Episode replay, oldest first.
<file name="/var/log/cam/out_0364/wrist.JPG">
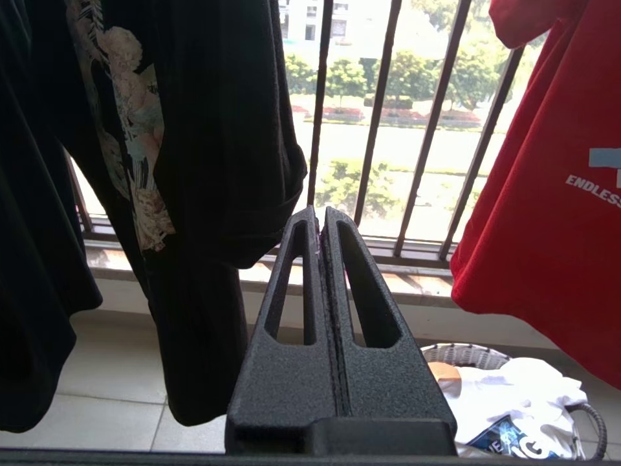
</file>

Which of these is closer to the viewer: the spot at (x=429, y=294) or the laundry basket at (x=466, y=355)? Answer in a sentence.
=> Measured from the camera, the closer of the spot at (x=429, y=294) and the laundry basket at (x=466, y=355) is the laundry basket at (x=466, y=355).
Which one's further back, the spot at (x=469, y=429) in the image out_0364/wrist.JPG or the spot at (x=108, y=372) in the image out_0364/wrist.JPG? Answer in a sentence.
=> Out of the spot at (x=469, y=429) in the image out_0364/wrist.JPG and the spot at (x=108, y=372) in the image out_0364/wrist.JPG, the one further from the camera is the spot at (x=108, y=372) in the image out_0364/wrist.JPG.
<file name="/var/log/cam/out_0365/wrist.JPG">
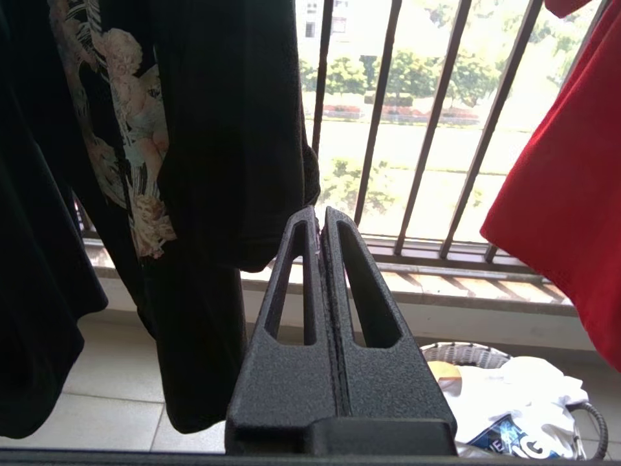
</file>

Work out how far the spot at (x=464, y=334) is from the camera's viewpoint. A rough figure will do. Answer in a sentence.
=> Looking through the camera, the spot at (x=464, y=334) is about 1.33 meters away.
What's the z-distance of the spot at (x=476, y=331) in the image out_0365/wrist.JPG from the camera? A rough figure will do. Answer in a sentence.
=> The distance between the lens and the spot at (x=476, y=331) in the image out_0365/wrist.JPG is 1.32 meters.
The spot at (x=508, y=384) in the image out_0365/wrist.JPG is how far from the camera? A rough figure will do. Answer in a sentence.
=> The distance from the camera to the spot at (x=508, y=384) in the image out_0365/wrist.JPG is 0.91 meters.
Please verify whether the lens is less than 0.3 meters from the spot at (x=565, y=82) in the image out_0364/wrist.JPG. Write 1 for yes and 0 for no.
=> 0
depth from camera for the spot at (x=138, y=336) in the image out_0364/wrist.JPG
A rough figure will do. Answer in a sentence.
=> Relative to the camera, the spot at (x=138, y=336) in the image out_0364/wrist.JPG sits at a depth of 1.34 meters.
